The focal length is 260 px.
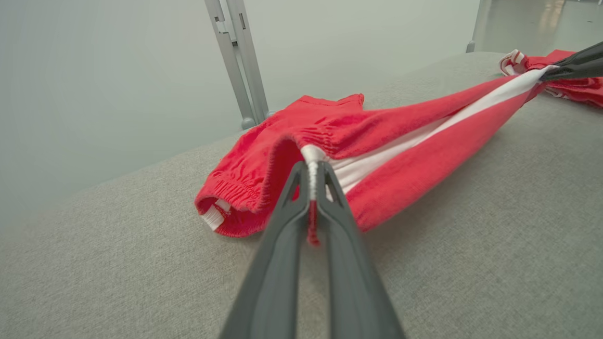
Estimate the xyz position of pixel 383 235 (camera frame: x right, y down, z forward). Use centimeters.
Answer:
(7.1, 5.6, 22.1)

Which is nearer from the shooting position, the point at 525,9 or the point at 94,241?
the point at 94,241

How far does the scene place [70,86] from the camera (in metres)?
0.517

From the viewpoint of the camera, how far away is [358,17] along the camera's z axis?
0.727 metres

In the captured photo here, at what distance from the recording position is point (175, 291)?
0.684 ft

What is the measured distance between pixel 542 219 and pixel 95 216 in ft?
1.524

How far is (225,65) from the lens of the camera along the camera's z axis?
0.640m

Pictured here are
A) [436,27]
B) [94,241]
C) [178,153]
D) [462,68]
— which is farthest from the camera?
[436,27]

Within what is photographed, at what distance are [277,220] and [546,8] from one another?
4.169 metres

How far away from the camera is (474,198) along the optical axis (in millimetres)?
237

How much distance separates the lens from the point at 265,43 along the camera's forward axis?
64.8 centimetres

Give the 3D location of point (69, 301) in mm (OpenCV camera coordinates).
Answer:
(-199, 114, 215)

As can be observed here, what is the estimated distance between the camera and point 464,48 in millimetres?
1011

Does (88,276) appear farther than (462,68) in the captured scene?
No

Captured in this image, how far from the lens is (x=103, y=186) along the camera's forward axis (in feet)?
1.172

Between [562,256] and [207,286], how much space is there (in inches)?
11.13

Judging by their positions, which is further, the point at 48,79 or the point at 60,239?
the point at 48,79

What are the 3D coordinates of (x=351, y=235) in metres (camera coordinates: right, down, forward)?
(0.014, 0.018, 0.072)

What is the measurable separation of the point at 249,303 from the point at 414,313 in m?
0.165

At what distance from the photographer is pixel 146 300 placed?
0.207 m

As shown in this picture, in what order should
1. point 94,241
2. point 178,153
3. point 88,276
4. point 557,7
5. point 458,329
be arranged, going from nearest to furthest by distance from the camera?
point 458,329, point 88,276, point 94,241, point 178,153, point 557,7

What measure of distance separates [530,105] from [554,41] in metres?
2.433

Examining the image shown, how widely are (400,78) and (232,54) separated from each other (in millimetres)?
414
